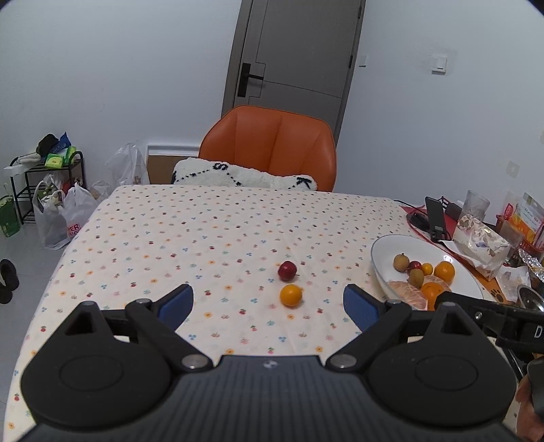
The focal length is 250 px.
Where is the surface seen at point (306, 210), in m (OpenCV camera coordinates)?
(0.074, -0.034, 0.507)

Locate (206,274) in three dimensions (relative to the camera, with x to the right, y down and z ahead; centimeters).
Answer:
(-7.7, 5.8, 30.0)

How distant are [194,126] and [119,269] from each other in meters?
1.51

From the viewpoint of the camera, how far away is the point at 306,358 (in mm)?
61

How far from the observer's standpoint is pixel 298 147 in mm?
839

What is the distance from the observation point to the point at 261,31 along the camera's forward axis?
128.6cm

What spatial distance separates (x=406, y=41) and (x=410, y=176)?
82.0 centimetres

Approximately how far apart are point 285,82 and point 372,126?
65.2 centimetres

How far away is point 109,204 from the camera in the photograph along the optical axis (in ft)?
1.30

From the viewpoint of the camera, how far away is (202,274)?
299 millimetres

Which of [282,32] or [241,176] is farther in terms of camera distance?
[282,32]

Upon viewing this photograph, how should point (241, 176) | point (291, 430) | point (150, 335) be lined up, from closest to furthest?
point (291, 430) → point (150, 335) → point (241, 176)

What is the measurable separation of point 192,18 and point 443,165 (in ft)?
5.49

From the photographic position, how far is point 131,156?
1.32m

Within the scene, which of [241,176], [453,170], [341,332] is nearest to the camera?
[341,332]

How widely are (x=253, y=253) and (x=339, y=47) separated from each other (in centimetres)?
180.4

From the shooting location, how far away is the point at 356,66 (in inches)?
59.04

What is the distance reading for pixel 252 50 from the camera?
4.435 ft

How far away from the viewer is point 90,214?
3.920 ft

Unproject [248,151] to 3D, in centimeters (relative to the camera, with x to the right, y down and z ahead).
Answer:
(-7.4, -27.0, 87.3)

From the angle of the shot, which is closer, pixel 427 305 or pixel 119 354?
pixel 119 354

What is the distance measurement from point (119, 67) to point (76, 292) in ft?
5.43

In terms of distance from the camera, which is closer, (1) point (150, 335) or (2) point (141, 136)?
(1) point (150, 335)
